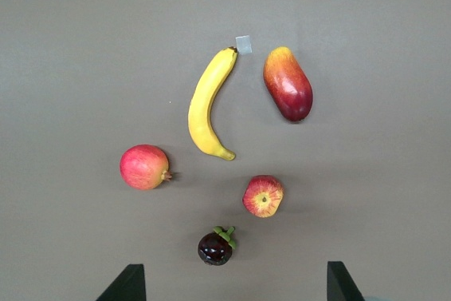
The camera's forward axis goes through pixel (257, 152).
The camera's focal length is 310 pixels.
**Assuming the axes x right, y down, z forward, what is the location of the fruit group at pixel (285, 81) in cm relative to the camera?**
(4.4, -11.1, 47.8)

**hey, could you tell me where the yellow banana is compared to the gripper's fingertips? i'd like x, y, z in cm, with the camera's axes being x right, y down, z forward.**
(-5.3, -19.7, 33.8)

